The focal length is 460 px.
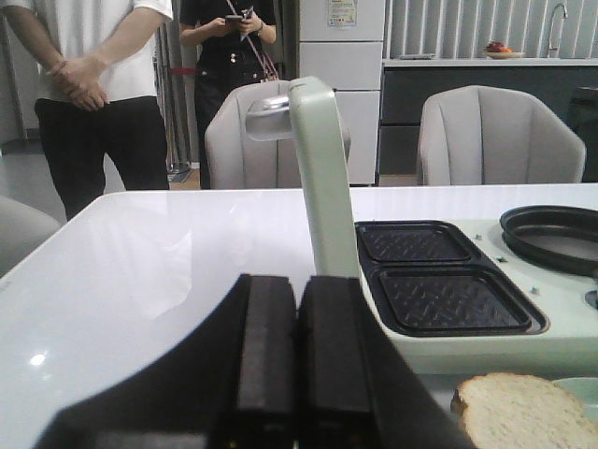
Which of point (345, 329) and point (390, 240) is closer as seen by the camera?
point (345, 329)

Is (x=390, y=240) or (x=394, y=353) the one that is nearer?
(x=394, y=353)

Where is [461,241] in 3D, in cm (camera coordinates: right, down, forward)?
(18.8, 4.4, 53.6)

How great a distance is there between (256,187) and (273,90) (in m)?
0.348

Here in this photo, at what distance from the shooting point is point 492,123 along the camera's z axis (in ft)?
4.619

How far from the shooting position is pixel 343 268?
33.1cm

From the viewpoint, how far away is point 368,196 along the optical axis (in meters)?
0.902

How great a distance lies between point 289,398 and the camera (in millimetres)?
76

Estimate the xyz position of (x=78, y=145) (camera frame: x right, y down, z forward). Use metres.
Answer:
(-0.710, -0.187, 1.483)

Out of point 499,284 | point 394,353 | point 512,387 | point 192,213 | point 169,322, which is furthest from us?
point 192,213

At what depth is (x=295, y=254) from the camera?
2.106ft

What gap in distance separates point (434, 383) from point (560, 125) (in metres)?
1.189

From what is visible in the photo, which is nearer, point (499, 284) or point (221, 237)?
point (499, 284)

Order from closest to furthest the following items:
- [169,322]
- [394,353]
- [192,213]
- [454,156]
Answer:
[394,353], [169,322], [192,213], [454,156]

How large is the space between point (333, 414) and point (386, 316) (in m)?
0.330

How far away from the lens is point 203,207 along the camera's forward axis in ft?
2.769

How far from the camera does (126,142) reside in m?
1.491

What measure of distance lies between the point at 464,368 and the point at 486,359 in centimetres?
1.8

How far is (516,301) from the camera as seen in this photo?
16.04 inches

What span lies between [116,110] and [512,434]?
142.4 centimetres

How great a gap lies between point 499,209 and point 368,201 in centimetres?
23.2

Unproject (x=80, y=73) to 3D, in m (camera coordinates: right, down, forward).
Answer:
(-0.644, -0.382, 1.358)

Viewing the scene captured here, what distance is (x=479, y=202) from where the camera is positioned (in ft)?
2.848
